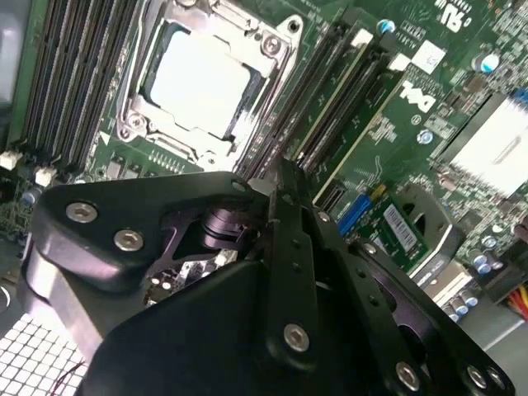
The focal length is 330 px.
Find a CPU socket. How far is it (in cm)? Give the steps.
Position in the image: (211, 70)
Opposite edges: (132, 66), (276, 98)
Size in pixels = sqrt((276 - 132)**2 + (98 - 66)**2) = 148 px
Actual size ~ 7.6 cm
Depth = focal length * actual size / size in pixels = 330 * 7.6 / 148 = 16.9 cm
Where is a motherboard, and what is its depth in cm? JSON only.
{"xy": [446, 113], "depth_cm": 17.6}
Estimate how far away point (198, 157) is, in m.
0.190
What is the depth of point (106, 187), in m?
0.082
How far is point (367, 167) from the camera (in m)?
0.192
